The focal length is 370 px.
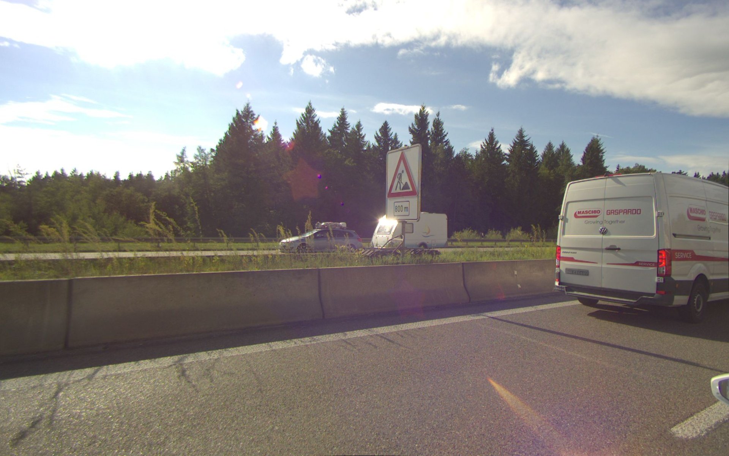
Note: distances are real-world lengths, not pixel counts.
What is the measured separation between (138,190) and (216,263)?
210ft

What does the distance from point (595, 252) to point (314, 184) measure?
59473mm

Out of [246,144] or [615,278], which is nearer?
[615,278]

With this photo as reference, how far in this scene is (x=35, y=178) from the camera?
59828mm

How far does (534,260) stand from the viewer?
9.85m

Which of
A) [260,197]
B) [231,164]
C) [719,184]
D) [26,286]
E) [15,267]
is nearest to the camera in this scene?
[26,286]

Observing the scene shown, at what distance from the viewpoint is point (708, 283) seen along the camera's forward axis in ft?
23.4

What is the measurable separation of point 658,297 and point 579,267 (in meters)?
1.17

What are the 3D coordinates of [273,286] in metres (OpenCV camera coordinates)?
(-1.55, 0.89, 6.21)

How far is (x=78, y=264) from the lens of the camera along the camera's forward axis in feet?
18.1

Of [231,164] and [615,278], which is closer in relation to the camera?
[615,278]

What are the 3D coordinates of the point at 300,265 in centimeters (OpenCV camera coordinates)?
(-122, 60, 678)

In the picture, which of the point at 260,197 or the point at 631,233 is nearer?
the point at 631,233

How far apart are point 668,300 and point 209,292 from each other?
733 centimetres

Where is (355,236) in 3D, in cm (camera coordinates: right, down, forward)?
(-63, 31, 2061)

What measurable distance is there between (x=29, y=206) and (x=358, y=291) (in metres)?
67.7

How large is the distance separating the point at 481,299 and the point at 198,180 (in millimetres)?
60357

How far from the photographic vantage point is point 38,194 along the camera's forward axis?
202 ft

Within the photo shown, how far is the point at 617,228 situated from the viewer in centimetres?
619

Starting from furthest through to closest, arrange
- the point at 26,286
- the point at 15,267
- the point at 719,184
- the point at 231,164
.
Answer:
the point at 231,164 → the point at 719,184 → the point at 15,267 → the point at 26,286

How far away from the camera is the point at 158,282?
5.37m

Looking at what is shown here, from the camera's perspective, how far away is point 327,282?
22.0 ft

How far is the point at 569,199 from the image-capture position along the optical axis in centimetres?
690
